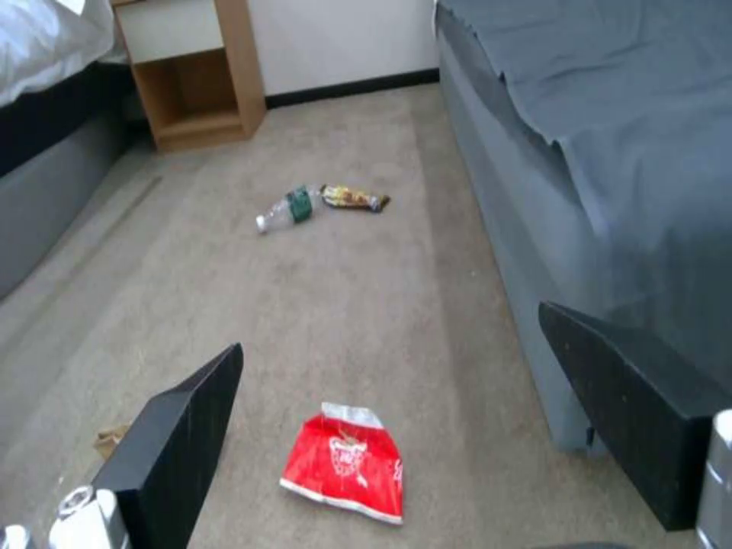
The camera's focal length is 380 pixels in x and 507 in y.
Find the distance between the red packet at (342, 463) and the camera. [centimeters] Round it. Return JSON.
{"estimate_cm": 49}
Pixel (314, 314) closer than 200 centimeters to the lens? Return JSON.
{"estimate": true}
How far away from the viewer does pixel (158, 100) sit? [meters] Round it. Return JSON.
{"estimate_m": 1.53}
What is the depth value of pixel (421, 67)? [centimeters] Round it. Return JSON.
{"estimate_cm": 166}
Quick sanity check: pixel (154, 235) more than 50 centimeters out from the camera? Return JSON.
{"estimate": true}
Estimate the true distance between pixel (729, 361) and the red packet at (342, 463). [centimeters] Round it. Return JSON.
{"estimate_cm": 41}
